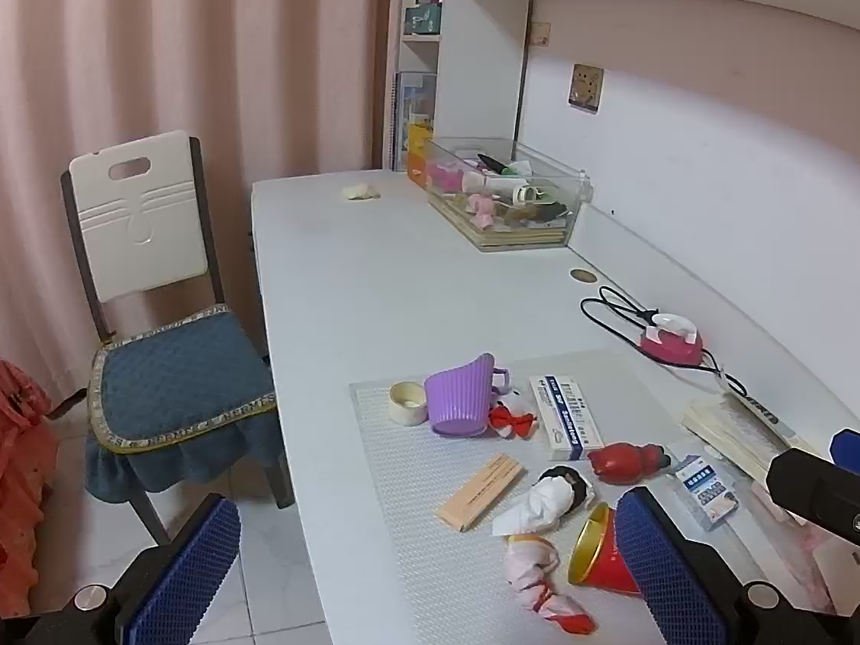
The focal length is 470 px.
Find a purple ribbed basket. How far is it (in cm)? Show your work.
Pixel: (459, 395)
Opposite edges: (458, 367), (458, 436)
Size in the image = 436 - 367 = 69 px
Physical size: about 6.7 cm
Depth = focal length * physical size / size in the image = 470 * 6.7 / 69 = 45.6 cm
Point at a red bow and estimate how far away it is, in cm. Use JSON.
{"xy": [502, 419], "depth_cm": 45.5}
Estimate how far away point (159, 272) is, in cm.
105.1
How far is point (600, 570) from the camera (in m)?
0.305
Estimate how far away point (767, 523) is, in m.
0.376
